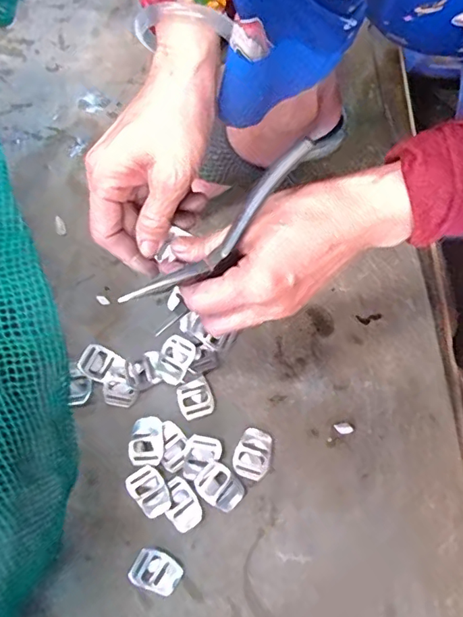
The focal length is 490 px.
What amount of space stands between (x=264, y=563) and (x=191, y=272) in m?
0.25

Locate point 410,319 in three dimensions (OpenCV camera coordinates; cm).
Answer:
(16.2, 1.0, 44.7)

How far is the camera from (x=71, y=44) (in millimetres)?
525

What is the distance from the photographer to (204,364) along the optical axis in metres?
0.43

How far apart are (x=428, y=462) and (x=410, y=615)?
0.392 feet

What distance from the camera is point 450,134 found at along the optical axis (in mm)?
262

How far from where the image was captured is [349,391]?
1.409 feet

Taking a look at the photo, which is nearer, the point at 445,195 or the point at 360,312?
the point at 445,195

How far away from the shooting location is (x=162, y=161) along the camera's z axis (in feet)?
0.90

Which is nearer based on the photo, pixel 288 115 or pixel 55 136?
pixel 288 115

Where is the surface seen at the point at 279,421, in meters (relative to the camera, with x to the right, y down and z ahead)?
(0.041, 0.097, 0.423)

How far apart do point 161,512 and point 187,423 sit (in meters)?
0.07

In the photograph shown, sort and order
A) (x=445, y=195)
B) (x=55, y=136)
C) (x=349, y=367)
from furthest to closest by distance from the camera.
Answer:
(x=55, y=136) → (x=349, y=367) → (x=445, y=195)

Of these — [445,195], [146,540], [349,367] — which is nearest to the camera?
[445,195]

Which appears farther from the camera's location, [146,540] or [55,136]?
[55,136]

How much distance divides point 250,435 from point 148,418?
0.290ft

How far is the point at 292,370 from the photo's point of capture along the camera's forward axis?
43.6 cm

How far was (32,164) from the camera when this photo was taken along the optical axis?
485 mm

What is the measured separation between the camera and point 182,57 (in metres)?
0.27

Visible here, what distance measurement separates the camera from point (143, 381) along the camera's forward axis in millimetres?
424

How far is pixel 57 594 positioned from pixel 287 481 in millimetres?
202

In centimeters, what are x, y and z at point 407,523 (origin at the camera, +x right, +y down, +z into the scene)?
(14.5, 17.7, 40.7)

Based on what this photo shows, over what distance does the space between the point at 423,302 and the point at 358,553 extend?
0.22m
